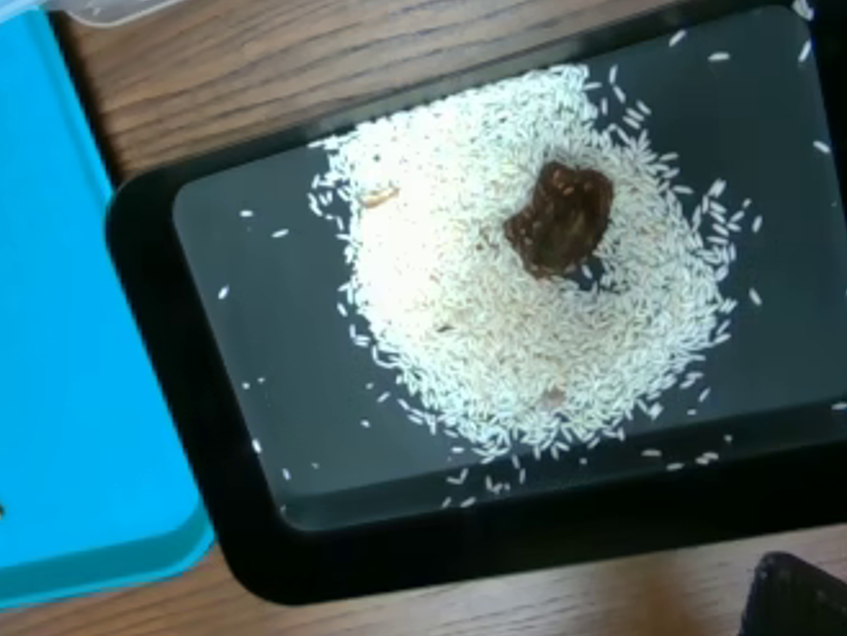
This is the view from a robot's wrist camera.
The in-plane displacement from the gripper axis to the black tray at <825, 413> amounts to 183 mm to the right and 103 mm down.
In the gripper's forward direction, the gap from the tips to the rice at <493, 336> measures 224 mm.
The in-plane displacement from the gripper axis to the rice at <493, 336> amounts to 59 mm to the right and 83 mm down.
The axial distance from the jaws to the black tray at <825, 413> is 198 mm.
